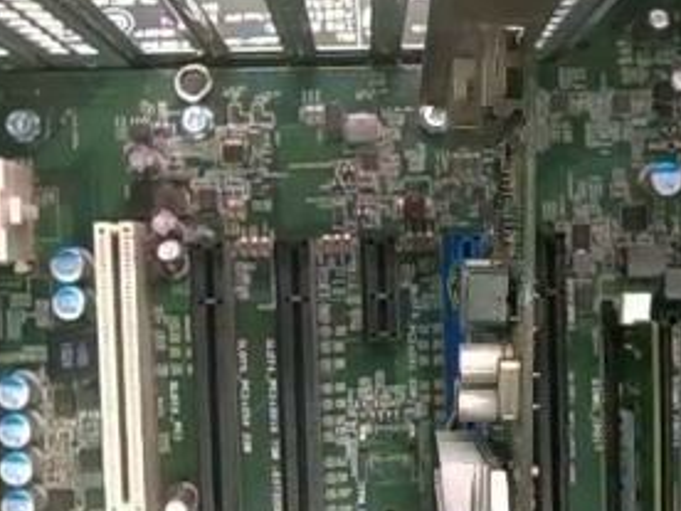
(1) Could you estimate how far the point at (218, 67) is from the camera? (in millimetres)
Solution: From the lens, the point at (218, 67) is about 245mm away.
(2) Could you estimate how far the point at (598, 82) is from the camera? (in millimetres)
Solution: From the lens, the point at (598, 82) is about 241mm away.
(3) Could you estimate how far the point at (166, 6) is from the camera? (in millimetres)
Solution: From the lens, the point at (166, 6) is about 197mm away.
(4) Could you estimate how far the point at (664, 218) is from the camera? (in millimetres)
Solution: From the lens, the point at (664, 218) is about 239mm away.
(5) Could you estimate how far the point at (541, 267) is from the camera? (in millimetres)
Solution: From the lens, the point at (541, 267) is about 236mm away.
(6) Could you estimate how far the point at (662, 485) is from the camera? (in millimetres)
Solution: From the lens, the point at (662, 485) is about 236mm away.
